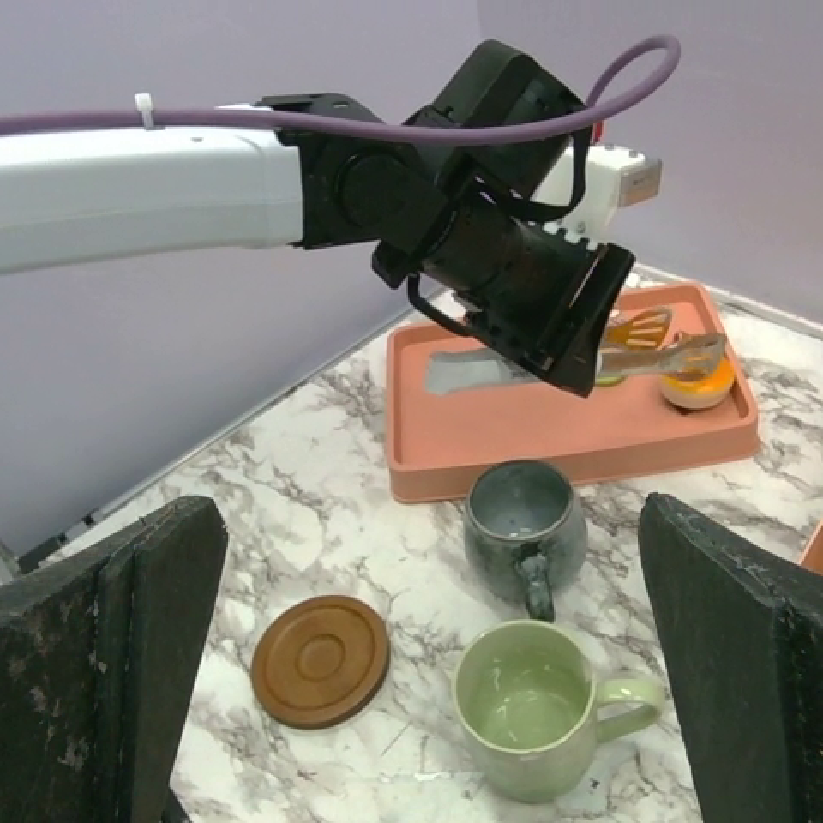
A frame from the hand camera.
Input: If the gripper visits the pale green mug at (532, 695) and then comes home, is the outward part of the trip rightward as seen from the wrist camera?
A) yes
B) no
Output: A) yes
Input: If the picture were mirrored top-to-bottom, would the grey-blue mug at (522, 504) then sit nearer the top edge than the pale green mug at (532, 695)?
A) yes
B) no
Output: B) no
